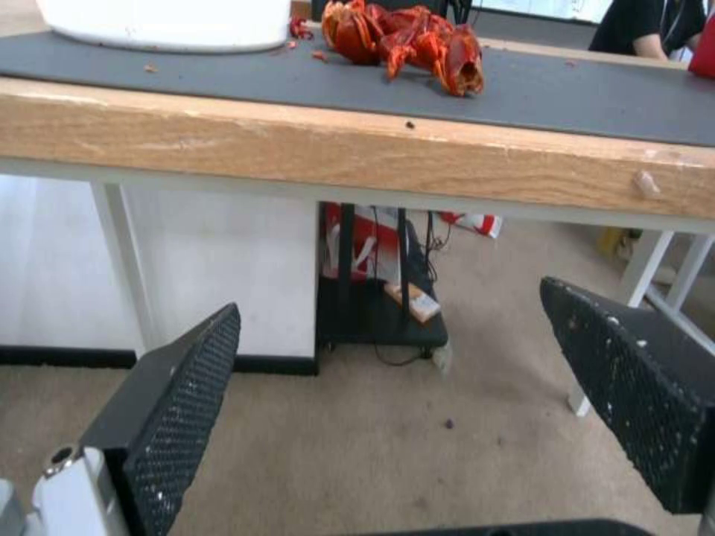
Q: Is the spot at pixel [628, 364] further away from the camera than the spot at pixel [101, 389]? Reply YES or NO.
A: NO.
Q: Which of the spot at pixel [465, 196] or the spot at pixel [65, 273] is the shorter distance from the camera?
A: spot at pixel [465, 196]
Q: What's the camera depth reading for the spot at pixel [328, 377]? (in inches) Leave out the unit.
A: 44.5
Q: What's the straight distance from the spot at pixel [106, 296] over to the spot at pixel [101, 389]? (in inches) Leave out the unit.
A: 9.0
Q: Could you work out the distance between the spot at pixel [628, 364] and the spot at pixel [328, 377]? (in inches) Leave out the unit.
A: 42.6
